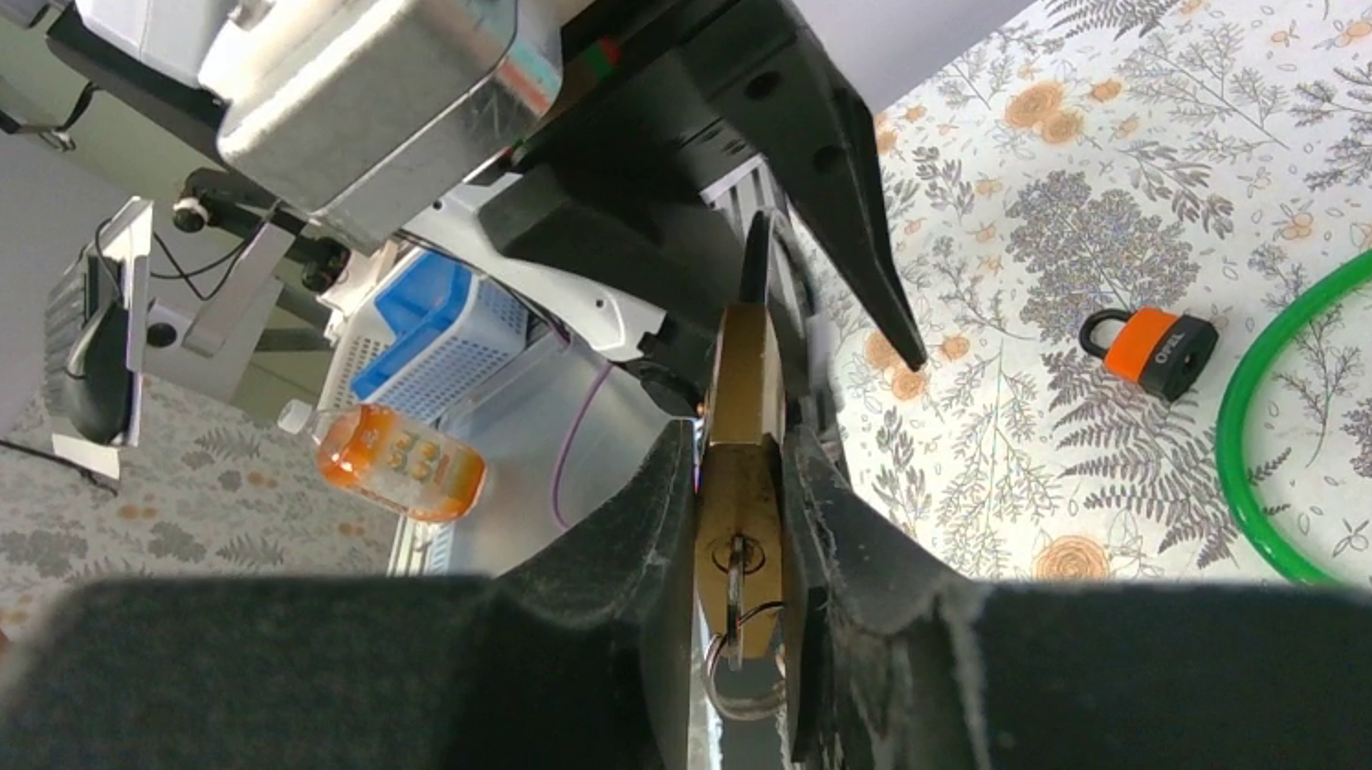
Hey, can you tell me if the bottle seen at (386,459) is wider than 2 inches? Yep.
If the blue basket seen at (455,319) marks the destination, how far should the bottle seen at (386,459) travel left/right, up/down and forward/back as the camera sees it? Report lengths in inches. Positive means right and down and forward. (1.2, -5.5, 4.1)
